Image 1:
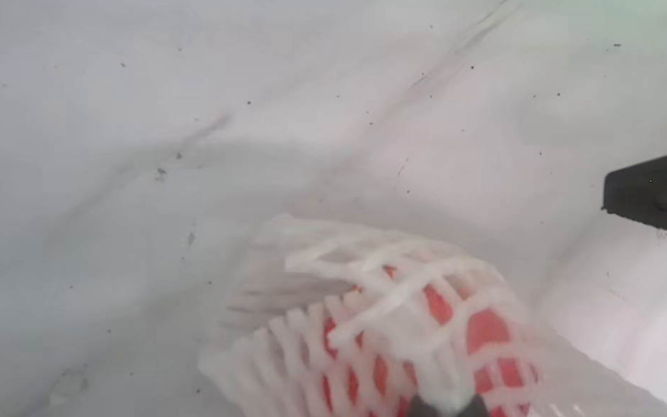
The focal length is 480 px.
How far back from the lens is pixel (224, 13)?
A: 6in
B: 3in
A
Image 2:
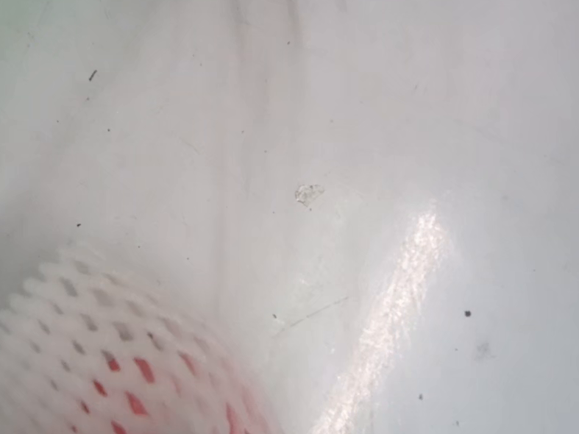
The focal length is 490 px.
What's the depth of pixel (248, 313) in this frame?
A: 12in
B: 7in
B
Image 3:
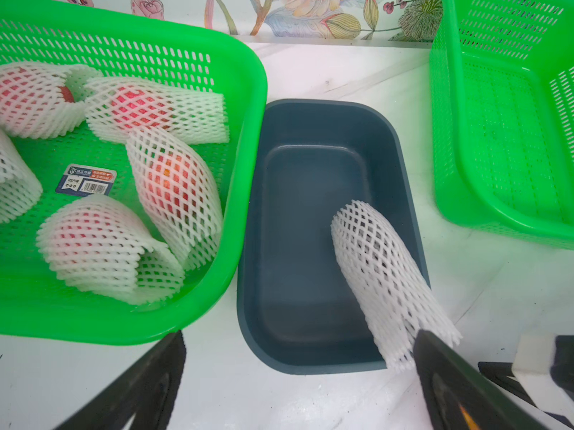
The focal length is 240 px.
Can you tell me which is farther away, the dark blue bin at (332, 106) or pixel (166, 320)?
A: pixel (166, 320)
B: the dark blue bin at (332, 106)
B
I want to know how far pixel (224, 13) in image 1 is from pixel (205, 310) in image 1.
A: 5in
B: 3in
B
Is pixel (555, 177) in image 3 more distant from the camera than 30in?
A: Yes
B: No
B
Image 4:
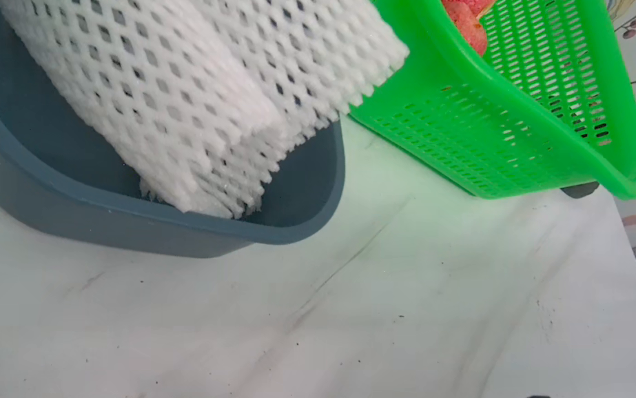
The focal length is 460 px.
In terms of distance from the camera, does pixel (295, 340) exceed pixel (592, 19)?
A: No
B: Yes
A
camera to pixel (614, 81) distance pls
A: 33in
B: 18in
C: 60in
B
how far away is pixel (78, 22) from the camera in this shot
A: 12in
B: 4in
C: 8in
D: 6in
D
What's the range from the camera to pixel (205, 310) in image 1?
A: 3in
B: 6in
B
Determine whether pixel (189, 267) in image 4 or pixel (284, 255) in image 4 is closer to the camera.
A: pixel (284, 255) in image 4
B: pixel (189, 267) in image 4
B
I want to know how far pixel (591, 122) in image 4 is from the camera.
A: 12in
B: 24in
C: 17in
C
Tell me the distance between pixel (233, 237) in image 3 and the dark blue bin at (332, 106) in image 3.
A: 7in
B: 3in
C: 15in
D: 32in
A
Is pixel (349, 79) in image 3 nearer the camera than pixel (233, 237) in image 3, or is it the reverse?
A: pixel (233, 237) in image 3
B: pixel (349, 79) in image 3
A
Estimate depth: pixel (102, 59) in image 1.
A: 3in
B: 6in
B
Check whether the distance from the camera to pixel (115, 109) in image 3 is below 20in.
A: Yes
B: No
A
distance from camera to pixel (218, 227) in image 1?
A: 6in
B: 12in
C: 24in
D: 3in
A
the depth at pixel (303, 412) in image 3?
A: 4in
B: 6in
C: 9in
C
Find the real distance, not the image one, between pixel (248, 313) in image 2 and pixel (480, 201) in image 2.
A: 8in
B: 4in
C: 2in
B
